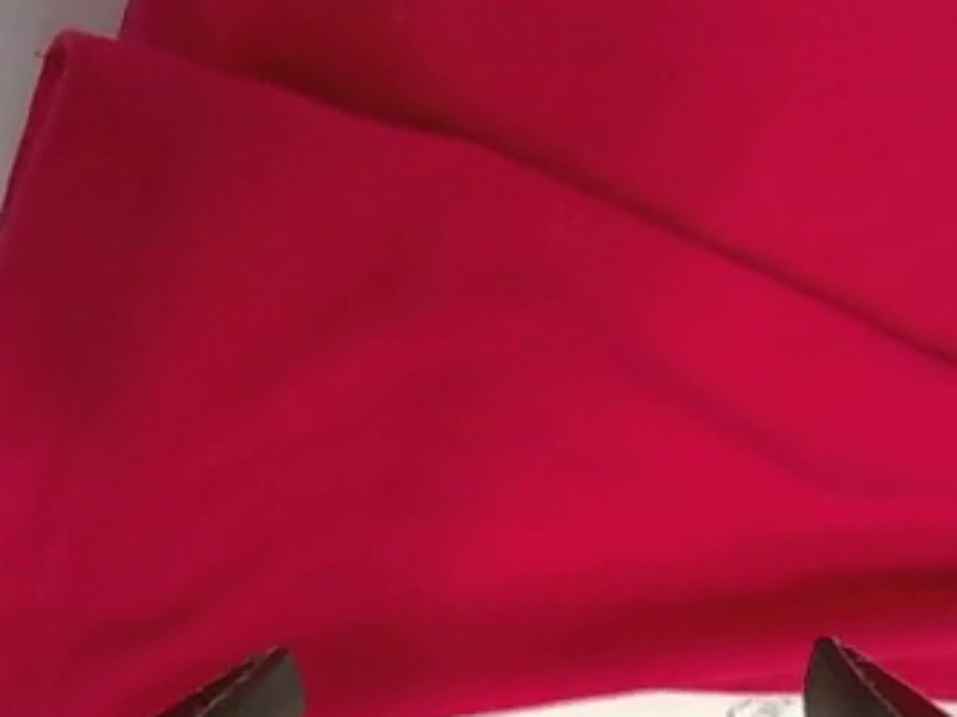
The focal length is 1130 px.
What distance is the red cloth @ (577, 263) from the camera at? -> 0.214 m
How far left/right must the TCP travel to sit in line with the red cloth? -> Right 0.006 m
